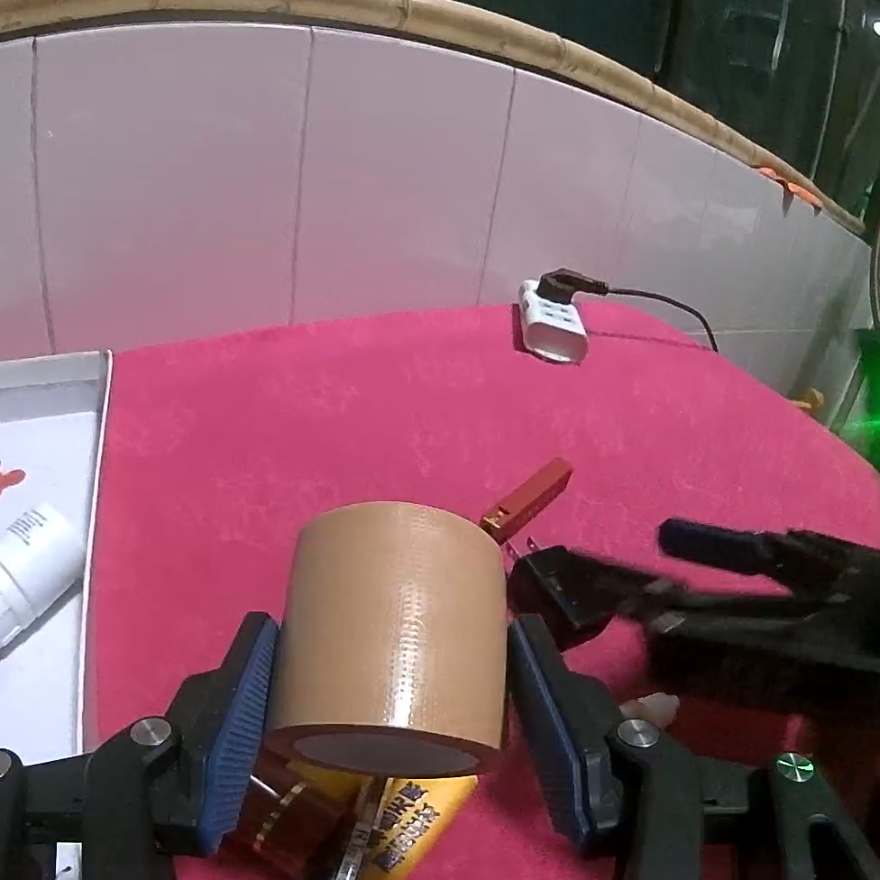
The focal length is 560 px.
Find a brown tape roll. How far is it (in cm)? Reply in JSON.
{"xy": [395, 623], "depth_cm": 9.9}
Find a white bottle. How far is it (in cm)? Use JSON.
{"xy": [39, 554], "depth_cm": 18.7}
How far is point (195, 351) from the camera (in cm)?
39.6
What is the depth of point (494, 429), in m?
0.358
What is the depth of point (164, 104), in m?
0.288
